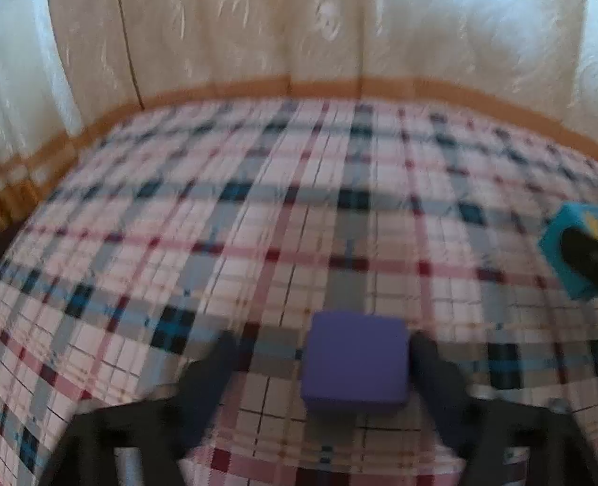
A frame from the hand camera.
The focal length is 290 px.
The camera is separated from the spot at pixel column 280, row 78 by 0.310 metres.
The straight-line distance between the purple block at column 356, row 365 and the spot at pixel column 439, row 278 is 0.077 metres.
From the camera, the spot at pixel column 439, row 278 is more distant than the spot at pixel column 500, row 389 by 0.044 metres.
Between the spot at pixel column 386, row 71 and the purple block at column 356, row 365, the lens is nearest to the purple block at column 356, row 365.
